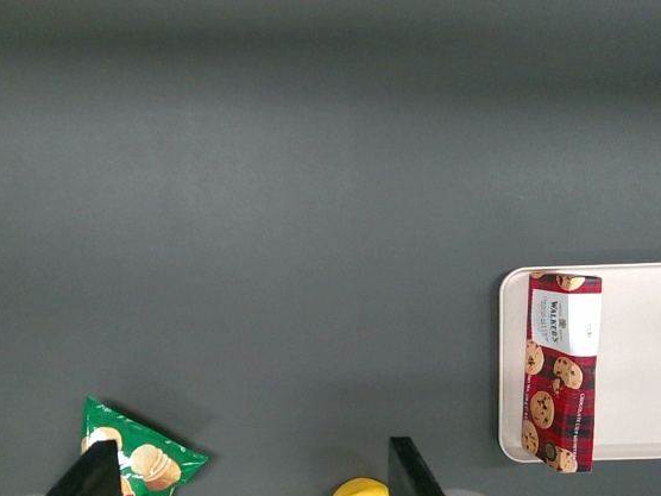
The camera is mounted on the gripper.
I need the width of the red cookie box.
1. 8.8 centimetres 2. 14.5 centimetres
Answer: 1
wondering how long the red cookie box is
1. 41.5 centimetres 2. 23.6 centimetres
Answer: 2
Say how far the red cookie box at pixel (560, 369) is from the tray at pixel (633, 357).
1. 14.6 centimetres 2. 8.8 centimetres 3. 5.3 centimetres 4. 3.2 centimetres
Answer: 1
